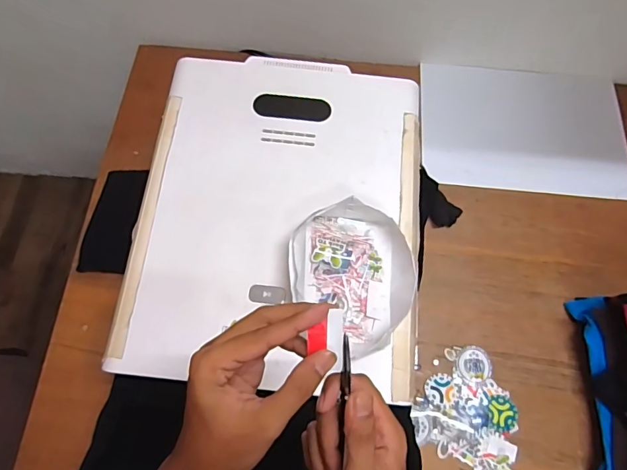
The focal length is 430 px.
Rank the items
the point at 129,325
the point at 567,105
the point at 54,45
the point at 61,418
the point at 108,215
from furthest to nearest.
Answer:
the point at 54,45 > the point at 567,105 > the point at 108,215 > the point at 61,418 > the point at 129,325

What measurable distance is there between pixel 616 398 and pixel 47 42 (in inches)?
75.28

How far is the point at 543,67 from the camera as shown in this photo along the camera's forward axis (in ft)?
3.198

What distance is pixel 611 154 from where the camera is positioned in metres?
0.902

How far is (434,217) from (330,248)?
0.294m

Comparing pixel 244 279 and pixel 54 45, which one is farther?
pixel 54 45

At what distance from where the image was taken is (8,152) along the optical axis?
1.671 m

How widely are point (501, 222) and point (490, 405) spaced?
1.069 ft

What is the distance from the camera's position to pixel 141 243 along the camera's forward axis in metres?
0.598

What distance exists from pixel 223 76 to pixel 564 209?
66.2 cm

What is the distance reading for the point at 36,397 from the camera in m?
0.659

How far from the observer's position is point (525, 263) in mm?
795

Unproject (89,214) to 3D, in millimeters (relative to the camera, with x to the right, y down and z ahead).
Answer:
(-412, -37, 775)

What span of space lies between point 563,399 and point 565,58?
0.703m

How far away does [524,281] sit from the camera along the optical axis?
0.786 m

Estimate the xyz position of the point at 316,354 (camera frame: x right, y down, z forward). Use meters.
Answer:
(0.002, 0.084, 0.302)

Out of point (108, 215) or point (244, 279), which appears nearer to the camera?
point (244, 279)

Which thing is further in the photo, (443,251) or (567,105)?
(567,105)

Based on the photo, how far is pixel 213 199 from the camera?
626 mm

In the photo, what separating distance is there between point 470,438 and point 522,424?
3.76 inches

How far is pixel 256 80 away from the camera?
0.700 meters

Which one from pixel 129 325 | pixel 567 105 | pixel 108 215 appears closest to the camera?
pixel 129 325

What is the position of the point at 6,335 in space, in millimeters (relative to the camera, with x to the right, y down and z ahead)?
(-1058, 346, 1444)
